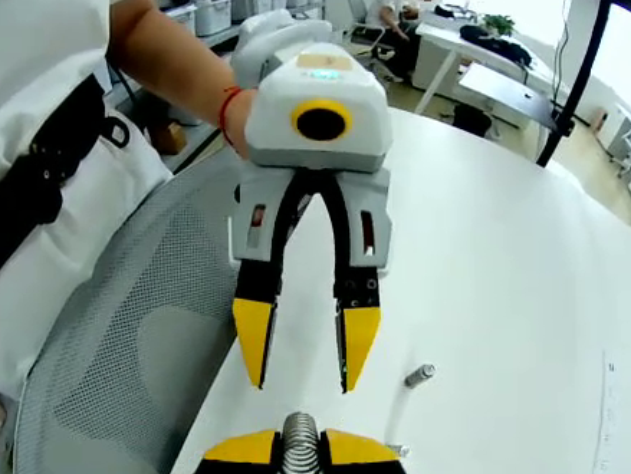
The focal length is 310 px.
### Is pixel (523, 206) nearer to the point the photo was taken from than pixel (79, 381)?
[a] Yes [b] No
b

### dist pixel (76, 447) to pixel (249, 191)?
[a] 10.6cm [b] 27.7cm [c] 17.2cm
b

### Estimate how far from the lens pixel (489, 298) is.
[a] 37.1cm [b] 21.2cm
a

### the depth at pixel (249, 191)?
[a] 17.3cm [b] 33.4cm
a

### Am I right that pixel (482, 178) is closer to the camera than pixel (76, 447), or not?
[a] No [b] Yes
a

